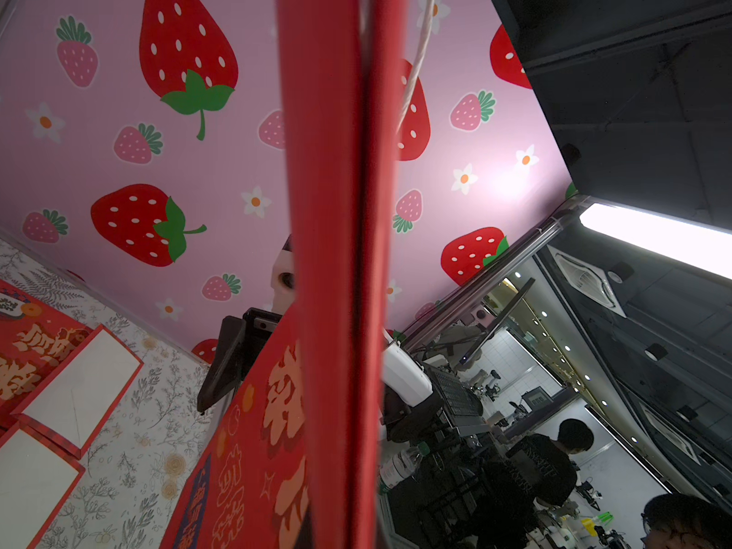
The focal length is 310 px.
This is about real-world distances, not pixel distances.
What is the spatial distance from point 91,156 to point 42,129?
0.269 ft

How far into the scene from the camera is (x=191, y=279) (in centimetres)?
67.5

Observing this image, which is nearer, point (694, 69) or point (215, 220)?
point (215, 220)

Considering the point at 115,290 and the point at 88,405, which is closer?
the point at 88,405

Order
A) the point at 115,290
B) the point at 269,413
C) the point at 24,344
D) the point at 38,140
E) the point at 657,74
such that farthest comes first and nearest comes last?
1. the point at 657,74
2. the point at 115,290
3. the point at 38,140
4. the point at 24,344
5. the point at 269,413

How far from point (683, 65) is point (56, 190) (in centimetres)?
293.4

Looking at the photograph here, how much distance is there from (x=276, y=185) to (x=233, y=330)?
433 millimetres

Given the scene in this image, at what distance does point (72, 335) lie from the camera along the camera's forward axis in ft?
1.673

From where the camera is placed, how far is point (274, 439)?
11.9cm

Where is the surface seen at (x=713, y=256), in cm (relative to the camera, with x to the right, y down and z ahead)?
(50.5, -2.4, 47.4)

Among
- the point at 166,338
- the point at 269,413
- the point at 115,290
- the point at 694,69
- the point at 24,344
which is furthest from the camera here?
the point at 694,69

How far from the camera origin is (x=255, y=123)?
587 millimetres

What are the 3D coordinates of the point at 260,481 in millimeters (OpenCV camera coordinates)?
(-42, 77, 118)

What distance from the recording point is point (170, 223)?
626mm

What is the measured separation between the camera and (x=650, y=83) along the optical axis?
2070mm

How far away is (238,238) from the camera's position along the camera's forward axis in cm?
65.8

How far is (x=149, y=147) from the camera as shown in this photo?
1.879 feet

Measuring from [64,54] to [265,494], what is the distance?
0.753m

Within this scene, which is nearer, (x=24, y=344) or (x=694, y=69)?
(x=24, y=344)

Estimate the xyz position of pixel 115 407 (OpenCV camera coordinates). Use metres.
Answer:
(-0.426, 0.211, 0.493)

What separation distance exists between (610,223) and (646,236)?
0.071m

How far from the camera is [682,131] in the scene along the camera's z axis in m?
2.088

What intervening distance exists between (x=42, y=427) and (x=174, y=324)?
1.094 feet
